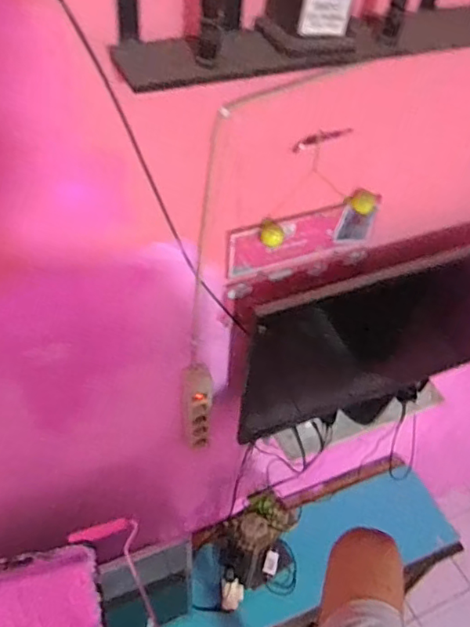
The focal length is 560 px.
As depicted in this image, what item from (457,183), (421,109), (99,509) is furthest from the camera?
(99,509)

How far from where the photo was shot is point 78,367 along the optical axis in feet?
3.736

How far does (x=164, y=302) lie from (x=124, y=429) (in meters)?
0.419

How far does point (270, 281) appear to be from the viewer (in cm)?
108.9

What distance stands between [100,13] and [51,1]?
0.053 metres

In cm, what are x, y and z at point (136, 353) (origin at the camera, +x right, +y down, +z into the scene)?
(-20.2, 8.4, 114.0)

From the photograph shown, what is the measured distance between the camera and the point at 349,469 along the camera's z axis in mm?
1939

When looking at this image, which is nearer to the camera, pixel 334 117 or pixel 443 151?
pixel 334 117

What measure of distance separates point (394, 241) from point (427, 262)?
0.263ft

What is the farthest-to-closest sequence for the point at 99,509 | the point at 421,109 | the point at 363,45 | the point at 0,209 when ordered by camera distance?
1. the point at 99,509
2. the point at 421,109
3. the point at 0,209
4. the point at 363,45

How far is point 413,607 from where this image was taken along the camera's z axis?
2503 mm

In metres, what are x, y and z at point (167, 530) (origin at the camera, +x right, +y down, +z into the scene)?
(-0.210, 0.671, 1.662)

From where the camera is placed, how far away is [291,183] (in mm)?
948

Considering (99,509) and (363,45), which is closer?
(363,45)

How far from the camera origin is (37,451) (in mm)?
1286

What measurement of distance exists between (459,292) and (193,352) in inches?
31.89

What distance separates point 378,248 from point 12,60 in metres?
0.748

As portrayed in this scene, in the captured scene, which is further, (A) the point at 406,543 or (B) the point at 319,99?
(A) the point at 406,543

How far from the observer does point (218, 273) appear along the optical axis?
1.022 metres

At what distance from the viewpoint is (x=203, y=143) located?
0.820m

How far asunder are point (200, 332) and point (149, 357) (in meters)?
0.126

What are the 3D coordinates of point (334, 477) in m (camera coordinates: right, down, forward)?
(0.357, 0.588, 1.946)

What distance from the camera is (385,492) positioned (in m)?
1.915
